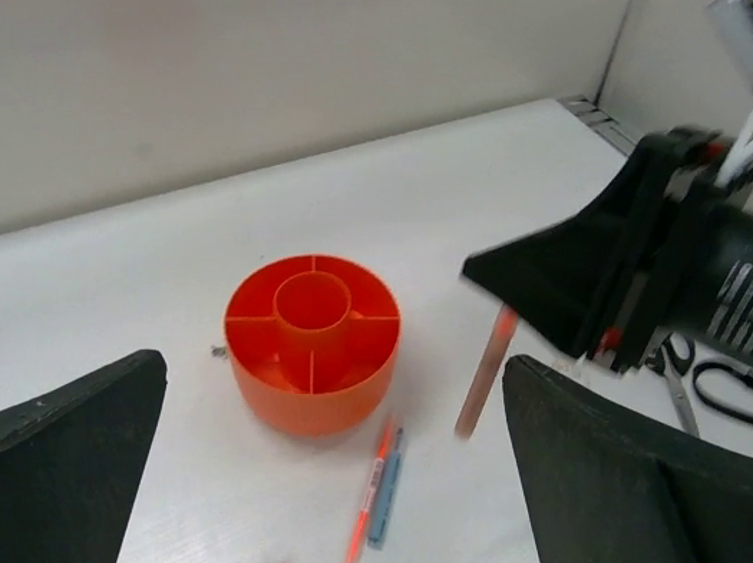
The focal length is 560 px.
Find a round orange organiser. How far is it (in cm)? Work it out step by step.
Location: (301, 363)
Edge pixels: (312, 255), (312, 436)
Apparent size = 436 - 255 = 181 px
True size ≈ 16.1 cm
Depth = focal length * true size / apparent size = 560 * 16.1 / 181 = 49.8 cm
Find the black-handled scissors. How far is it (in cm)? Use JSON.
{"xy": [667, 363], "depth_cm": 56.5}
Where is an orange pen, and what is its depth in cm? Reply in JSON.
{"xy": [359, 537], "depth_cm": 44.8}
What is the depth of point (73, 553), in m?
0.10
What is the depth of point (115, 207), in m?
0.69
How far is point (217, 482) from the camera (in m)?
0.48
